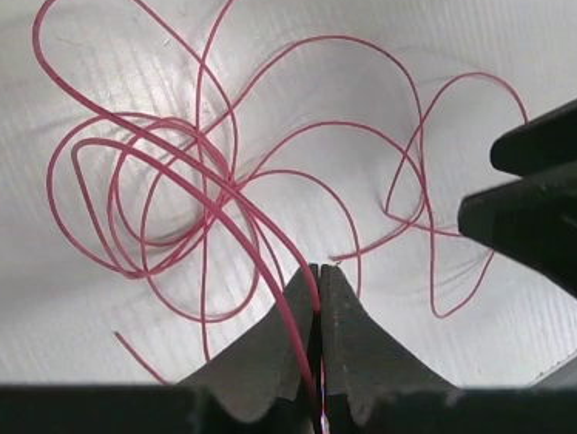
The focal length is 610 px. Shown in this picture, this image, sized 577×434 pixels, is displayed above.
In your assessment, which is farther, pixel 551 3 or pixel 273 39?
pixel 551 3

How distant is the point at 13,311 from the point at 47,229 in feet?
0.093

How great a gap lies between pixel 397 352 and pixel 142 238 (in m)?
0.138

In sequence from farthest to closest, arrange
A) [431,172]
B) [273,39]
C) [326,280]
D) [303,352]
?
1. [431,172]
2. [273,39]
3. [326,280]
4. [303,352]

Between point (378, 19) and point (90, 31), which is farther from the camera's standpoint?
point (378, 19)

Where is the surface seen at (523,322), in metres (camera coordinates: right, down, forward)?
(0.109, 0.050, 0.277)

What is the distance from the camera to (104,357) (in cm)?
20.9

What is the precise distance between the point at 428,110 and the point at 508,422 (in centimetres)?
22.4

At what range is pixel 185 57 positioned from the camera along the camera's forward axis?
0.207m

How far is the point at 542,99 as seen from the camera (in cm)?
26.6

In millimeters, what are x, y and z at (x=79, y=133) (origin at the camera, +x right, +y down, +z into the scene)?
(-69, -27, 197)

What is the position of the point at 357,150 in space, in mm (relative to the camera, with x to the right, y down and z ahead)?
(25, -25, 234)

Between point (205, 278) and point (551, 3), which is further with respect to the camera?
point (551, 3)

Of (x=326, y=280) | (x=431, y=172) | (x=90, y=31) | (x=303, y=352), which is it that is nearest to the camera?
(x=303, y=352)

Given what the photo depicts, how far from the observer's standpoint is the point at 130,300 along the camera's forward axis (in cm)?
20.9

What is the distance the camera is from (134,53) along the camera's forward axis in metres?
0.201

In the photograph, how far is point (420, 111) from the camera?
0.242 meters

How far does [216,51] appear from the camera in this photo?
0.210 metres

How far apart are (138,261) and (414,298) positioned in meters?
0.115

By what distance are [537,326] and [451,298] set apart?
0.182 feet

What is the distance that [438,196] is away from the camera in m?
0.250

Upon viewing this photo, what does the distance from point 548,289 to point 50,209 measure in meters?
0.223

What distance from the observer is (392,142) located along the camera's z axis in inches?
9.43
